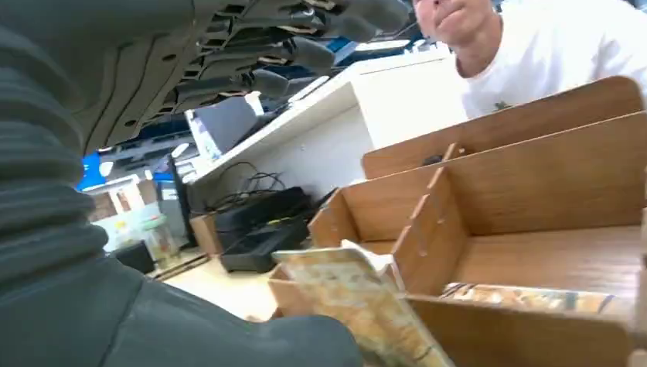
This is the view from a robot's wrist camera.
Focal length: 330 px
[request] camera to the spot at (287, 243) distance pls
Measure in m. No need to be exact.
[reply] 0.62
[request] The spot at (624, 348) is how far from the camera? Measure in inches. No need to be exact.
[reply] 3
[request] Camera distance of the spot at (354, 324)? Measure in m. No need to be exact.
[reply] 0.11
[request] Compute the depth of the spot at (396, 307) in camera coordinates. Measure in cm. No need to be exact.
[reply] 9
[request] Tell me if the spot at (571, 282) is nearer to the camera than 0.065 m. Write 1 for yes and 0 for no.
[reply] 0
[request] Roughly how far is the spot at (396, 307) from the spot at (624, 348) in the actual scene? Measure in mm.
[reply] 58
